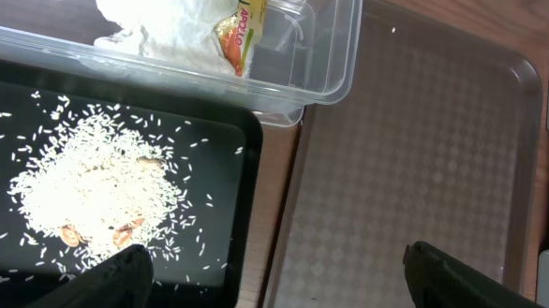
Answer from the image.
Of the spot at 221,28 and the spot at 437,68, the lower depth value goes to the spot at 221,28.
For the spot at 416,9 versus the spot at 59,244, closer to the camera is the spot at 59,244.
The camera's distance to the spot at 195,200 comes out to 292 millimeters.
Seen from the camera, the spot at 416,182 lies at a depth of 348 millimeters.
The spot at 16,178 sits 261 millimeters from the camera.
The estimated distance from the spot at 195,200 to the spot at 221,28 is 161 millimeters.
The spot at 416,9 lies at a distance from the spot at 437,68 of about 78 millimeters.
